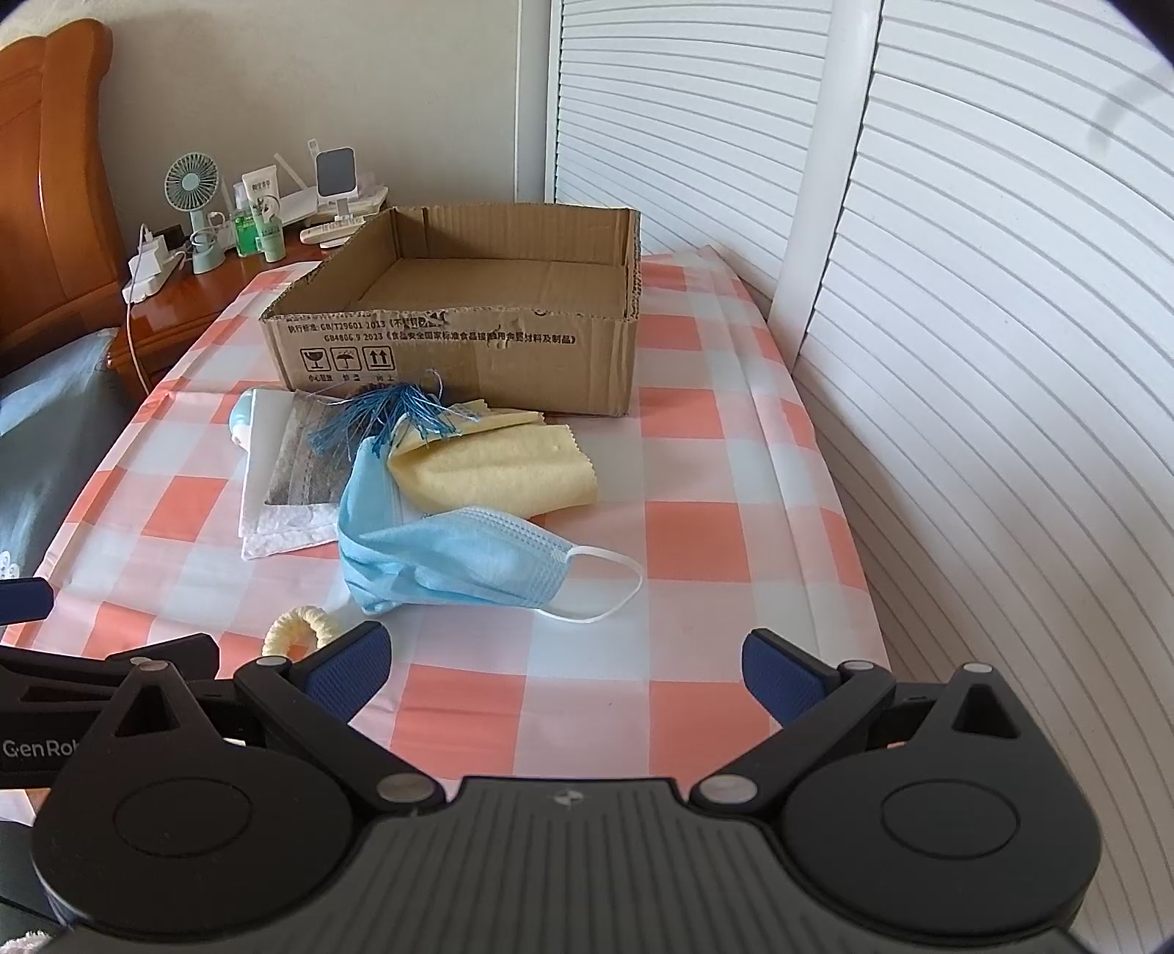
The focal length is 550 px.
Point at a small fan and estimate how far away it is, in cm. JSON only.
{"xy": [193, 177], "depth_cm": 60.8}
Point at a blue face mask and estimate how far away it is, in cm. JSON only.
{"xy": [470, 555], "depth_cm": 22.9}
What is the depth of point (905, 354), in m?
0.354
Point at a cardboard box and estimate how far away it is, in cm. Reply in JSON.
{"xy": [483, 269], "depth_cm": 50.5}
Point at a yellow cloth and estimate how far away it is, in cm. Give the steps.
Pixel: (511, 461)
Endpoints: (390, 454), (590, 463)
Size in pixels = √((590 - 390)² + (463 - 454)²) = 200 px
Physical size ≈ 10.6 cm
Distance from the camera = focal length × physical size / size in pixels = 550 × 10.6 / 200 = 29.1 cm
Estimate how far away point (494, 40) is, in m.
0.770
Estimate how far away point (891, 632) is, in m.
0.439
